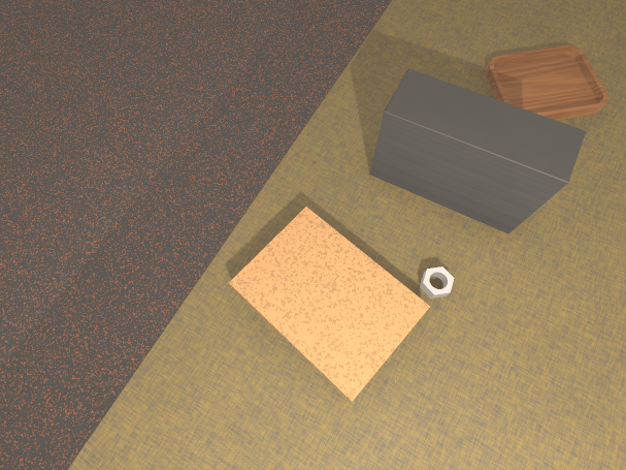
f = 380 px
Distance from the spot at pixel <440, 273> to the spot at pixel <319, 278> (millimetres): 145
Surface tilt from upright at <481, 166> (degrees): 0
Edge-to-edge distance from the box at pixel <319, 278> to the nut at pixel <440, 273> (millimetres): 19
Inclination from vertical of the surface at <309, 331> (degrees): 90
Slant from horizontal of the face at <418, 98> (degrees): 0
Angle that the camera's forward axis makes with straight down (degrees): 23
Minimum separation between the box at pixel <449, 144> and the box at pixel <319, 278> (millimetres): 104
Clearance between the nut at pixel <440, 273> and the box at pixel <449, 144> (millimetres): 86
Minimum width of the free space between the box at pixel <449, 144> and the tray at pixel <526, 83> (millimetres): 100
